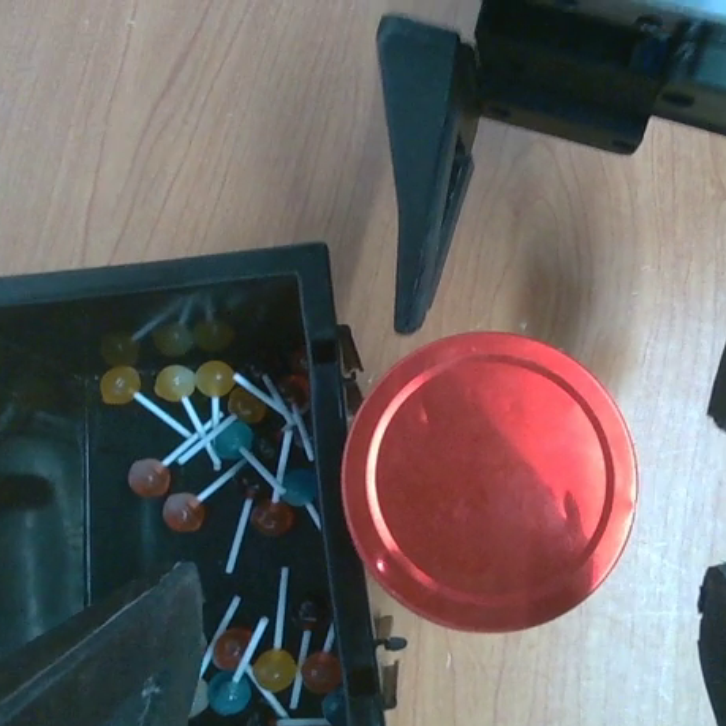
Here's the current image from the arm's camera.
Q1. would the black bin @ (51, 533) travel farther from the camera or closer to it on its way to the red lid?
A1. closer

Q2. Pretend the robot grabs the red lid and brings it to the black bin @ (51, 533). Does the gripper carry it left or right in the frame?
A2. left

Q3. Does the red lid measure over 10 cm across?
A3. No.

